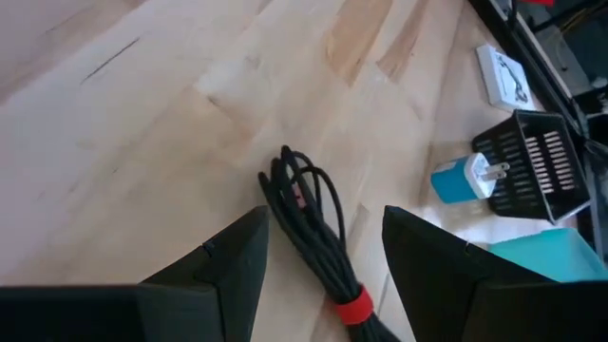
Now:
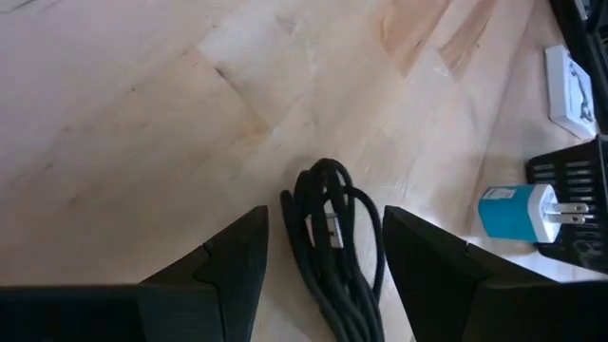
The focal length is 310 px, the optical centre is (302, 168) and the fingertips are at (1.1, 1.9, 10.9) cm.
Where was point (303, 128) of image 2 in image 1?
[275, 134]
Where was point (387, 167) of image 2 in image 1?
[345, 158]
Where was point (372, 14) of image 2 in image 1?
[318, 45]
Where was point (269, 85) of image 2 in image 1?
[248, 106]
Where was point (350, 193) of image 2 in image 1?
[312, 171]
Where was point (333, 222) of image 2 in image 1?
[298, 189]
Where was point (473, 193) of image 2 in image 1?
[424, 170]
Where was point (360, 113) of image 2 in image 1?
[318, 119]
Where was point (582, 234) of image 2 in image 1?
[521, 190]
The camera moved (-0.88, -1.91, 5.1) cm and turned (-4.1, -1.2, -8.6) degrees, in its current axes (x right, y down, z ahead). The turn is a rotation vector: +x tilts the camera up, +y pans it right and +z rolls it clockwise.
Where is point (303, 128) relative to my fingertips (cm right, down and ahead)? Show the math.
Same point in image 1: (275, 134)
Lens distortion: small
Without the rotation = (275, 134) rotated by (4.1, 1.2, 8.6) degrees = (288, 108)
Shift in y = 108 - 128 = -20 px
Pixels from centre = 108 - 168 = -60 px
Depth = (focal length · move down - pixels from centre · move ahead) / shift = (310 · (-1.91) - (-60) · 5.1) / (-20) = (-592.1 - (-306)) / (-20) = -286.1 / (-20) = 14.3 cm
Right of the camera = (x - centre x) · depth / focal length = (303 - 302) · 14.3 / 310 = 0.0 cm
Down from the camera = (y - centre y) · depth / focal length = (128 - 168) · 14.3 / 310 = -1.8 cm
Offset = (right, down, depth) - fingertips = (0.0, -1.8, 14.3) - (1.1, 1.9, 10.9) = (-1.1, -3.7, 3.4) cm
Is that point where the fingertips would close? no
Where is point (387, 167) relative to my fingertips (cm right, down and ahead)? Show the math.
Same point in image 1: (345, 158)
Lens distortion: small
Without the rotation = (345, 158) rotated by (4.1, 1.2, 8.6) degrees = (354, 143)
Shift in x = 354 - 387 = -33 px
Pixels from centre = 354 - 302 = 52 px
Depth = (focal length · move right - pixels from centre · move ahead) / shift = (310 · (-0.88) - 52 · 5.1) / (-33) = (-272.8 - 265.2) / (-33) = -538 / (-33) = 16.3 cm
Right of the camera = (x - centre x) · depth / focal length = (387 - 302) · 16.3 / 310 = 4.5 cm
Down from the camera = (y - centre y) · depth / focal length = (167 - 168) · 16.3 / 310 = -0.1 cm
Offset = (right, down, depth) - fingertips = (4.5, -0.1, 16.3) - (1.1, 1.9, 10.9) = (3.4, -2.0, 5.4) cm
Is that point where the fingertips would close? no
